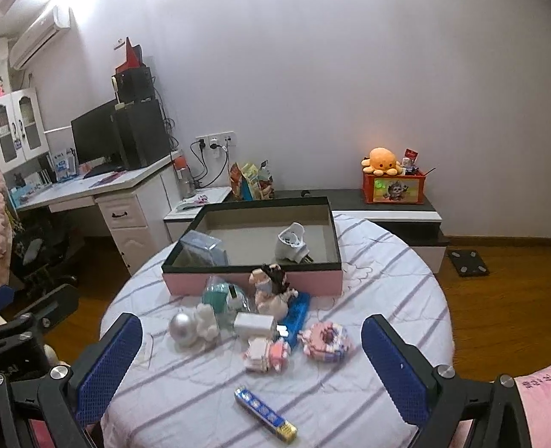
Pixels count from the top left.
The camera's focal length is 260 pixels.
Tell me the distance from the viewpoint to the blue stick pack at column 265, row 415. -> Looks like 8.3 inches.
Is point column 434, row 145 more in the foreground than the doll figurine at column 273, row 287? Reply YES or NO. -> NO
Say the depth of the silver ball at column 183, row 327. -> The depth is 12.2 inches.
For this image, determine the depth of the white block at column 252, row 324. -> The camera is 12.0 inches from the white block at column 252, row 324.
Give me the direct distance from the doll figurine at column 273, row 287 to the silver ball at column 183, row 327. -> Roughly 5.2 inches.
